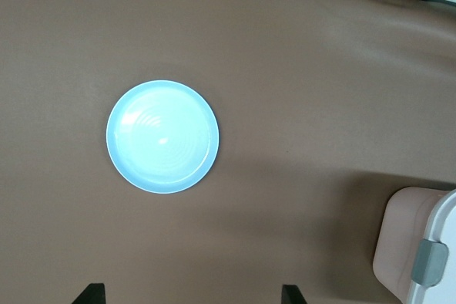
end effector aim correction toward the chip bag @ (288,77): chip bag not visible
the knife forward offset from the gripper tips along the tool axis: not in view
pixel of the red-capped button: no red-capped button in view
